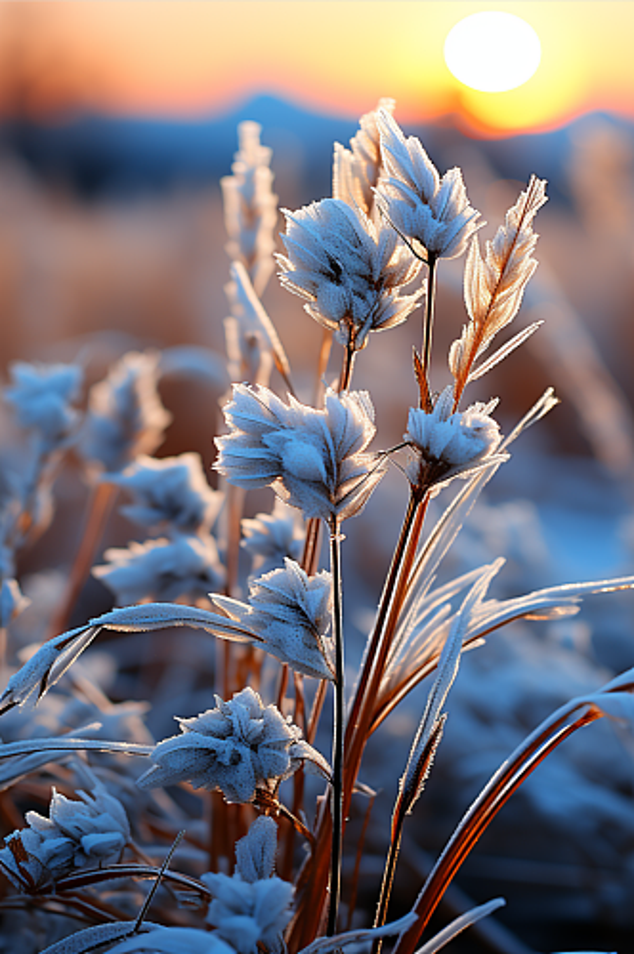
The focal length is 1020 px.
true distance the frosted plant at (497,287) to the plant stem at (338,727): 106 mm
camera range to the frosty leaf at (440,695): 236 mm
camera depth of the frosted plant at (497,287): 231 mm
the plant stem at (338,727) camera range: 230 mm
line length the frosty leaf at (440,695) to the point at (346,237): 107 mm
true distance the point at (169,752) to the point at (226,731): 14 mm
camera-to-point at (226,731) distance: 225 mm
